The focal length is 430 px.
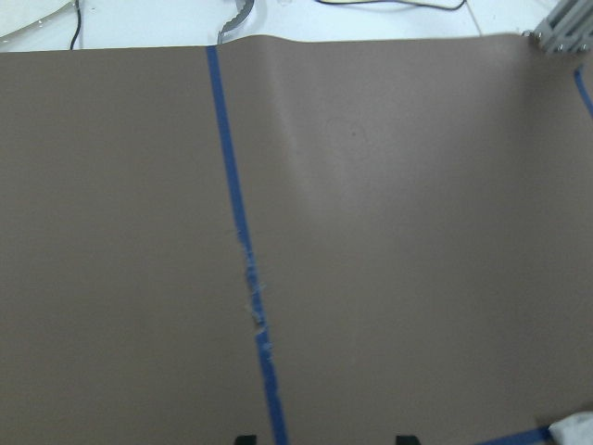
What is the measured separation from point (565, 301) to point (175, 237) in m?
0.336

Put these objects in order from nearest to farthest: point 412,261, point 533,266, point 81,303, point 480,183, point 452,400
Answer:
point 81,303
point 452,400
point 412,261
point 533,266
point 480,183

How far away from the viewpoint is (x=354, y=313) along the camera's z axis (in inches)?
13.05

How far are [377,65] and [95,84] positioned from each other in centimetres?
26.8

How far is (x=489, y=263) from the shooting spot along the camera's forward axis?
0.376 m

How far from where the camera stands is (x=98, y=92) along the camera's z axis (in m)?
0.357

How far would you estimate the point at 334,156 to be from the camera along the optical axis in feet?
1.263

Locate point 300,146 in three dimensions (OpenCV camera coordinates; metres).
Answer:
(0.003, -0.069, 0.381)

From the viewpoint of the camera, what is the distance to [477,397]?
32.5 centimetres

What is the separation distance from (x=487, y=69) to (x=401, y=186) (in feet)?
0.657

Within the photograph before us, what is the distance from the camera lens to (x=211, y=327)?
30.4 centimetres

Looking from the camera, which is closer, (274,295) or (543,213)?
(274,295)

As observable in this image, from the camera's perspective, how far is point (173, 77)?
0.379 metres

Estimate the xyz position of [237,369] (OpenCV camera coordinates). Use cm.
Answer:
(-4.1, 10.0, 29.7)

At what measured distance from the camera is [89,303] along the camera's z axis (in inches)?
11.54

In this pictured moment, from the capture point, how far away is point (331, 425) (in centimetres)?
29.6

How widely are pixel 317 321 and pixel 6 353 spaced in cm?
20.6

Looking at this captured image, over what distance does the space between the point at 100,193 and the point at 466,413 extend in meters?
0.319

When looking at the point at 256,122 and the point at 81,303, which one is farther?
the point at 256,122

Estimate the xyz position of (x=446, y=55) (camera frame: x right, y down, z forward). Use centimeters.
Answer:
(16.3, -18.6, 47.1)

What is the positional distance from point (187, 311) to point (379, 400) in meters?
0.151

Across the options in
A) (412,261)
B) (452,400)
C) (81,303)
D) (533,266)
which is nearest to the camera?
(81,303)

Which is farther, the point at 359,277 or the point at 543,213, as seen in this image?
the point at 543,213
